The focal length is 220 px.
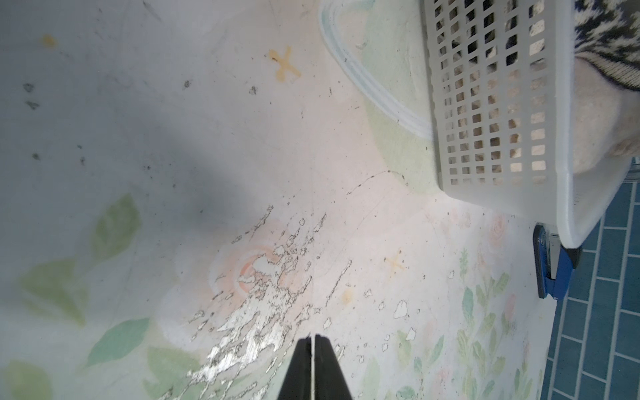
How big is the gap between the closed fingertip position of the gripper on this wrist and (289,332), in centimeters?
7.9

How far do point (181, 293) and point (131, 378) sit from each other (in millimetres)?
45

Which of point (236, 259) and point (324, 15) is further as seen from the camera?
point (324, 15)

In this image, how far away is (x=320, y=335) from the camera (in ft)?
0.587

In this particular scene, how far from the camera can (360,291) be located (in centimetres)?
20.0

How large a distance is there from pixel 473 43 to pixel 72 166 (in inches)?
10.72

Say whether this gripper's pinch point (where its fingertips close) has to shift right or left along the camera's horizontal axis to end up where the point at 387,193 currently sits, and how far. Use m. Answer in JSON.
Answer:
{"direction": "right", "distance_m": 0.069}

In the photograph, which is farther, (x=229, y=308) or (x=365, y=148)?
(x=365, y=148)

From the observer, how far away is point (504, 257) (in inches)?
14.47

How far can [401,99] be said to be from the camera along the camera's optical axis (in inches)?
8.39

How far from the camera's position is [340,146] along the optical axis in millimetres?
179

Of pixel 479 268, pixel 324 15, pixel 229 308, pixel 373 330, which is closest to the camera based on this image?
pixel 229 308

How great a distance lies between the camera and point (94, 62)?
0.103 meters

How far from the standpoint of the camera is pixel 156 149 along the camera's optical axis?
0.117m

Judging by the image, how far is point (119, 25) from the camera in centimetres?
10.7

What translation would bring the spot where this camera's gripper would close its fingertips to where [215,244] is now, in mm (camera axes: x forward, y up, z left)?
(40, 32, 60)

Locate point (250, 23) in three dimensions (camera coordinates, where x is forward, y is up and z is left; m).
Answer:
(0.138, 0.108, 0.039)

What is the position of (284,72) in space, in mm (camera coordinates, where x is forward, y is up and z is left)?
(151, 88, 20)

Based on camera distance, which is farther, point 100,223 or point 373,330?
point 373,330

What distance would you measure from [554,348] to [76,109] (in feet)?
3.088

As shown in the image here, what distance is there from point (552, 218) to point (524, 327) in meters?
0.432

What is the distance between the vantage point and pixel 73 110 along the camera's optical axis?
0.101 metres

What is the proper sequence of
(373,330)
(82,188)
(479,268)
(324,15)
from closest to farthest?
(82,188), (324,15), (373,330), (479,268)

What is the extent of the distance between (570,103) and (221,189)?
215 mm

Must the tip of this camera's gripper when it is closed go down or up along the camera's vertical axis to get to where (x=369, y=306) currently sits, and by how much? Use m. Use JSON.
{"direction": "down", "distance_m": 0.032}

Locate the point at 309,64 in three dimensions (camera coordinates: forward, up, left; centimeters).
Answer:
(16.1, 9.8, 0.3)

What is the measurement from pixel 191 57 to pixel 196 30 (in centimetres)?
1.4
